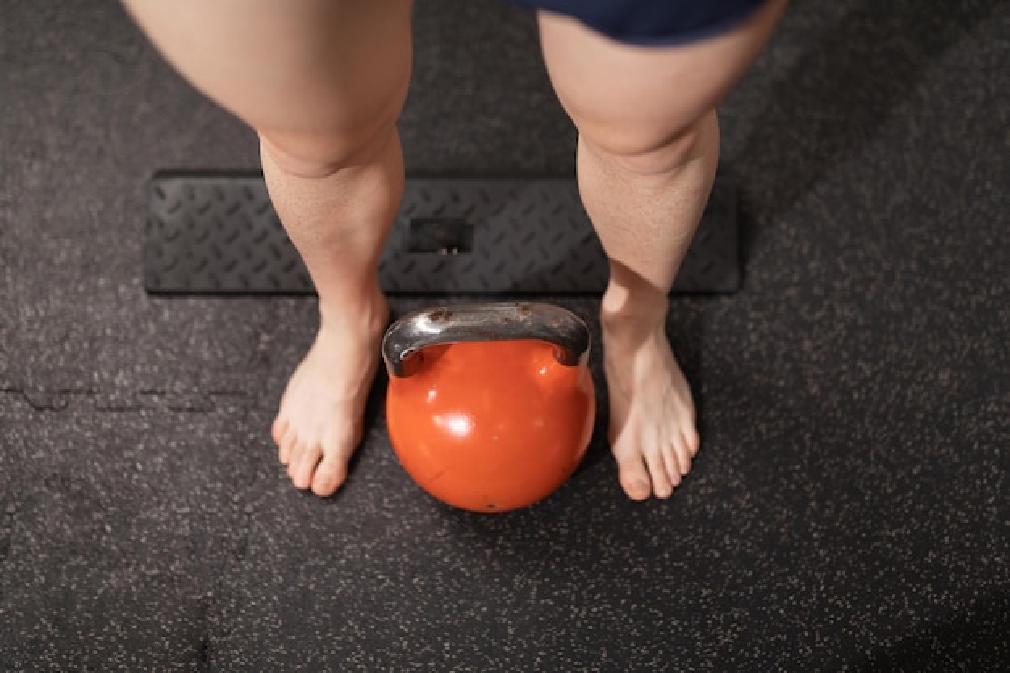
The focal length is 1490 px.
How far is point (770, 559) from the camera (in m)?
1.595
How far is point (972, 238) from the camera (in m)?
1.760
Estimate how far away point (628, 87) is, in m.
1.174
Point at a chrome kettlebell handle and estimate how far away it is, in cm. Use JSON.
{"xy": [483, 330], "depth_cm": 134.7}
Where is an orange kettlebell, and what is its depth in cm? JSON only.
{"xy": [489, 401], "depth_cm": 144.1}
